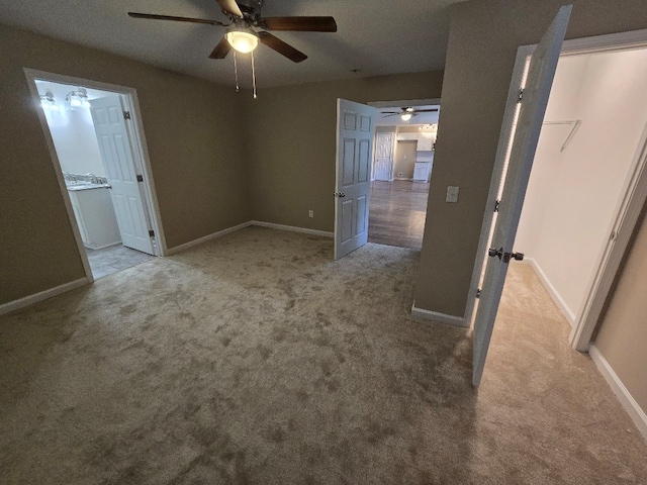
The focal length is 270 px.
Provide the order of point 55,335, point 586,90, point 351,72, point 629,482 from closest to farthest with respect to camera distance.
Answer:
point 629,482 < point 55,335 < point 586,90 < point 351,72

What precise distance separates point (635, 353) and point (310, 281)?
2.48 metres

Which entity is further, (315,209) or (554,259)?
(315,209)

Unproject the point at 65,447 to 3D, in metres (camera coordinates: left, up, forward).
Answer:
(1.31, -1.04, 1.36)

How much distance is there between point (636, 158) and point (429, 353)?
1790mm

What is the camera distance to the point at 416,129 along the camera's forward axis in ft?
38.3

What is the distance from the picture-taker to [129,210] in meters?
3.79

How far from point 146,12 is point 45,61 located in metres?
1.28

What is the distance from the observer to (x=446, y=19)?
6.73ft

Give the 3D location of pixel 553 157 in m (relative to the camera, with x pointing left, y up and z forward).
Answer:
(-2.73, 1.01, 3.18)

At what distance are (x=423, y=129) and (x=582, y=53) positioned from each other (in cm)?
1086

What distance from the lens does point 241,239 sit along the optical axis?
4449 mm

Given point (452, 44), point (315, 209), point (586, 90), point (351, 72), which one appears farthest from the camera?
point (315, 209)

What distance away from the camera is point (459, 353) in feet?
6.57

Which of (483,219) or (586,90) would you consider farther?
(586,90)

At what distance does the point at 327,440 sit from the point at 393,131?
40.5 ft

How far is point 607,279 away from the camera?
1.82m

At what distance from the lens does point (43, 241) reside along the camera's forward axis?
8.63 feet

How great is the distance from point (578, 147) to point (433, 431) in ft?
10.1

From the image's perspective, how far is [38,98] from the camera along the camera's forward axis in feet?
8.08

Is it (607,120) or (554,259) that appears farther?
(554,259)

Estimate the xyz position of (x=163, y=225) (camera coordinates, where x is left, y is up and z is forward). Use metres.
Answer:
(2.22, 0.23, 3.71)

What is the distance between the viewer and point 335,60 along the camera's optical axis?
10.0 feet
